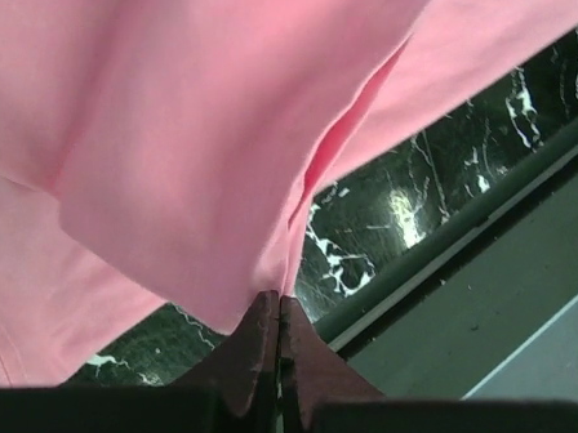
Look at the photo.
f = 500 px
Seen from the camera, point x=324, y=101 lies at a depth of 7.7in.
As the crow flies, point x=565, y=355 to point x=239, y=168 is 16.4in.
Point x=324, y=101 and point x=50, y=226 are 4.7in apart.
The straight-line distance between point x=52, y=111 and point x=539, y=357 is 17.1in.
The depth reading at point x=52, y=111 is 7.1in.
